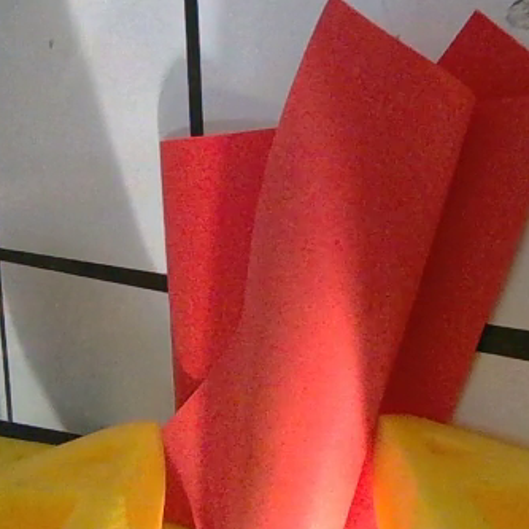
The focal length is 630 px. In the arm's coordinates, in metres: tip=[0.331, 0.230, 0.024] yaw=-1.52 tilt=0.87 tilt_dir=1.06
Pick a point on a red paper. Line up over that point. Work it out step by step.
Red paper: at (269, 444)
Spot straight below the gripper: (266, 451)
Gap right in the image ≈ 0.003 m
Gap up in the image ≈ 0.003 m
Image right, in the arm's axes = (cos(yaw), sin(yaw)) = (cos(-1.52), sin(-1.52)) = (0.051, -0.999)
Image up, in the arm's axes = (-sin(yaw), cos(yaw)) = (0.999, 0.051)
Move = gap right × image right + gap up × image up = 0.003 × (0.051, -0.999) + 0.003 × (0.999, 0.051) = (0.003, -0.003) m
Goal = tip + move = (0.331, 0.230) + (0.003, -0.003) = (0.334, 0.227) m
Length of the move = √(0.003² + (-0.003)²) = 0.004 m
Already lined up (within 0.02 m)? 0.004 < 0.02, so yes
